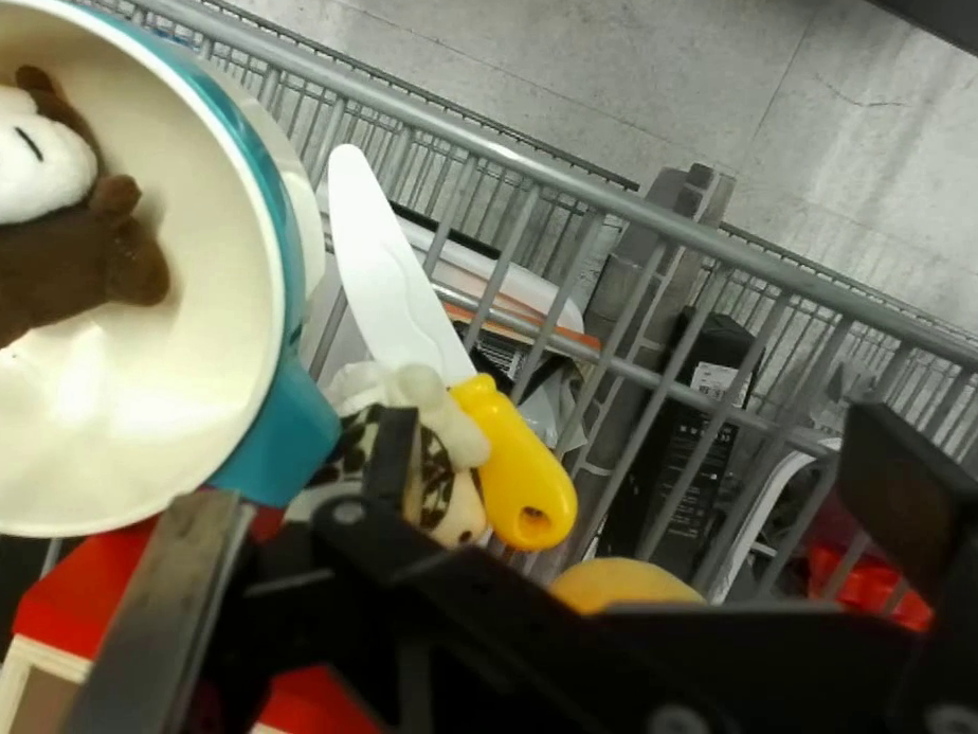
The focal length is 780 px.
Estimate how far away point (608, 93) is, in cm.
90.9
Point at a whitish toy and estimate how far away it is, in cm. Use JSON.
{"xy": [449, 422], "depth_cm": 21.6}
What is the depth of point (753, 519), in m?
0.757
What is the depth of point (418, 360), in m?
0.230
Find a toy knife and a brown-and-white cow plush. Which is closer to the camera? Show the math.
Toy knife: pixel (390, 273), depth ≈ 22.8 cm
Brown-and-white cow plush: pixel (26, 209), depth ≈ 19.2 cm
Comparison: 19.2 < 22.8
Closer: brown-and-white cow plush
